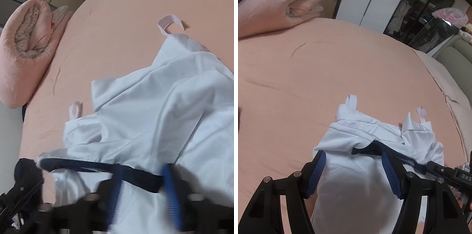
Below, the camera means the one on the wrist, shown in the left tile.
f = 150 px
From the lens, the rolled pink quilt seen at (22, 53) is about 63.1cm away.
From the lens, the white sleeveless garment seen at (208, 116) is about 10.5cm away.
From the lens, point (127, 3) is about 34.1cm away.
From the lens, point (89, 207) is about 7.3cm away.
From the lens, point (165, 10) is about 21.7cm away.
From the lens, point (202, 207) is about 6.1cm away.
